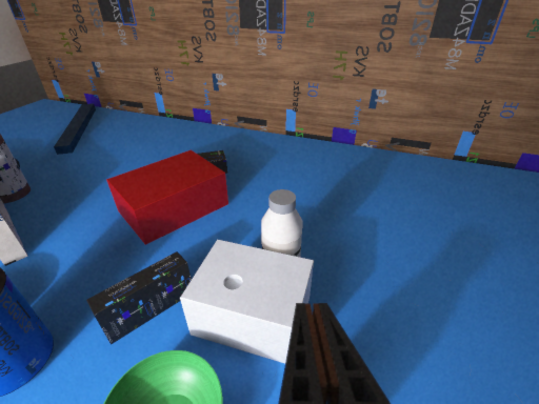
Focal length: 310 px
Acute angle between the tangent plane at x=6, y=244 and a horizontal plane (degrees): 90
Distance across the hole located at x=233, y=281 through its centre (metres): 0.019
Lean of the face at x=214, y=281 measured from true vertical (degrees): 90
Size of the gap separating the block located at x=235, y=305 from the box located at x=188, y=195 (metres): 0.123
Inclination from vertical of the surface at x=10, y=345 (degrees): 0
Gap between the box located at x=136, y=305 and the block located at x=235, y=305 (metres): 0.023
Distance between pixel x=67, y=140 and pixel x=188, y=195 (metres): 0.426
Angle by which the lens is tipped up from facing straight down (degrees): 54
